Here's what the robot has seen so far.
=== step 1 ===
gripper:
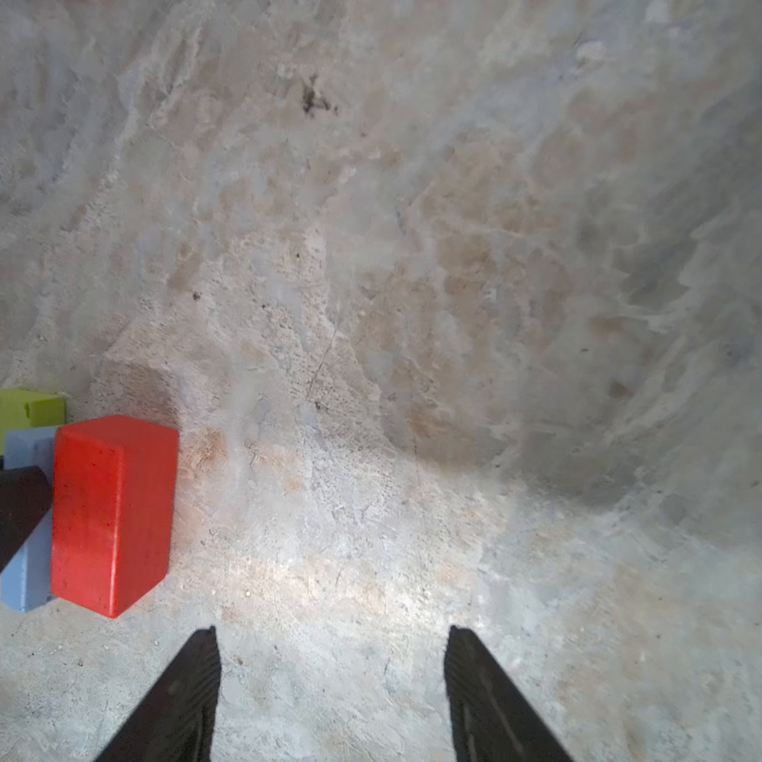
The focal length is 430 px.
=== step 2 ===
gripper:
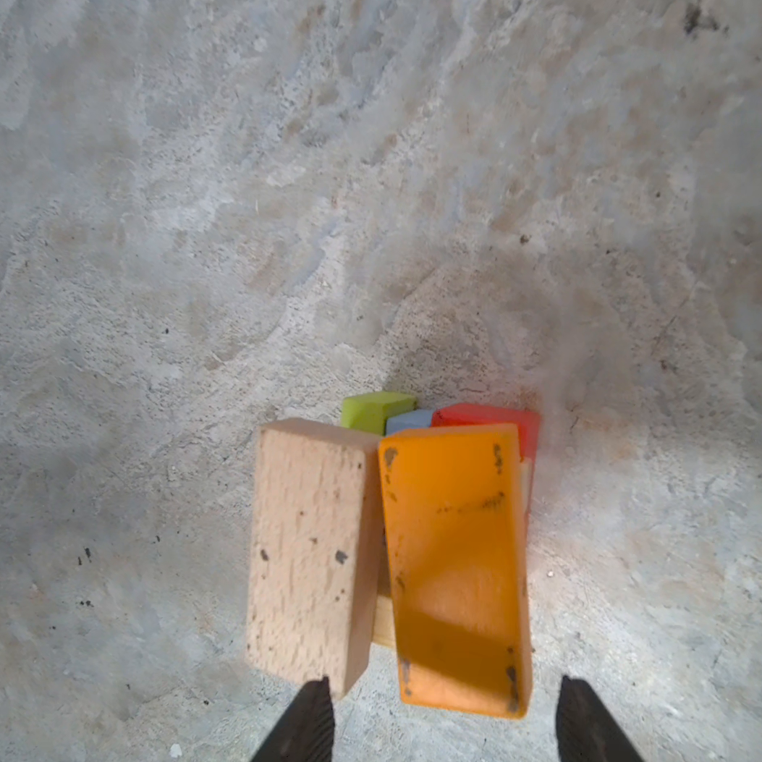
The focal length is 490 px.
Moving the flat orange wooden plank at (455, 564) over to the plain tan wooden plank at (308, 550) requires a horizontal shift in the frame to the left.
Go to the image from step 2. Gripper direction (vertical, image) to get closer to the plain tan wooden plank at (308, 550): up.
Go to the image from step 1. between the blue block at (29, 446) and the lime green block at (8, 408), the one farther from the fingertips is the lime green block.
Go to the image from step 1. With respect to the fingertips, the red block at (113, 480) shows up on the left side of the frame.
